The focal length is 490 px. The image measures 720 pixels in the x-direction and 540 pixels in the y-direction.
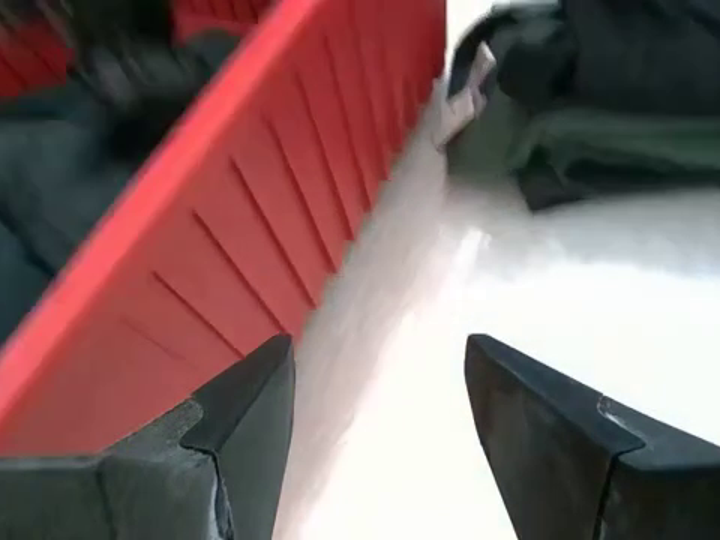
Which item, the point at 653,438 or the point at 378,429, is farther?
the point at 378,429

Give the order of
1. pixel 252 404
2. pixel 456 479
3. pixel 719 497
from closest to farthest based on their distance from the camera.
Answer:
pixel 719 497 → pixel 252 404 → pixel 456 479

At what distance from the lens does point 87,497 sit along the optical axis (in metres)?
0.034

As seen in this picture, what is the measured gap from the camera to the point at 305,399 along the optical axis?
0.303 m

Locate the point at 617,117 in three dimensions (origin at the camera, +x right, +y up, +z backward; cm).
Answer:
(14.4, 8.6, -28.0)

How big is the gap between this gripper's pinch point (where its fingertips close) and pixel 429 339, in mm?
193

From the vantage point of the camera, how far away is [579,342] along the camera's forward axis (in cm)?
27.4

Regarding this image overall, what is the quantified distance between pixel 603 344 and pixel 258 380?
0.243 m

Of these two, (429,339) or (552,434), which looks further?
(429,339)

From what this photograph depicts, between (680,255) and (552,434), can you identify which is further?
(680,255)

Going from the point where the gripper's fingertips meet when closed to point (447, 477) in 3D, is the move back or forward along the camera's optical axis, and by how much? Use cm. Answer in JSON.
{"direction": "forward", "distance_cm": 15.5}

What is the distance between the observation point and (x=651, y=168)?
29.0cm

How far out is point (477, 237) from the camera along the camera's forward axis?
315mm

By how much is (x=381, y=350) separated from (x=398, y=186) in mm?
117

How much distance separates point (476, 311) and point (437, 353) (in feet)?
0.114

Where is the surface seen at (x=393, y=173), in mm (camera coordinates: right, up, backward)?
(24, 69, -349)

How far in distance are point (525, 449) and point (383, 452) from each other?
0.701 ft

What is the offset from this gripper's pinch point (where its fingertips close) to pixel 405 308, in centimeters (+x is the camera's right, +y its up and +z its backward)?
(2.4, -0.4, -20.0)

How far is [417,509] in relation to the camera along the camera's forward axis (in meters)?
0.262

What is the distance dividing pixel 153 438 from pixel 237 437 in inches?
0.42

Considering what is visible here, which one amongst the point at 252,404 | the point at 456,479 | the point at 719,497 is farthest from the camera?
the point at 456,479

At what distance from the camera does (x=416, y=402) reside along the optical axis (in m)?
0.285

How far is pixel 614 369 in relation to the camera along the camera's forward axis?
26.4 centimetres

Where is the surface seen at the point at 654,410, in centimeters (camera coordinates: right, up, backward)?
(14.9, -7.1, -25.1)

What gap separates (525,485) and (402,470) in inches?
8.14

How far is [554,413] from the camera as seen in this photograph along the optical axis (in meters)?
0.071

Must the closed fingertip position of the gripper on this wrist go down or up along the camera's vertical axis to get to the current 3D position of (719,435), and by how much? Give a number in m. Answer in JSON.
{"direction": "down", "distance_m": 0.060}
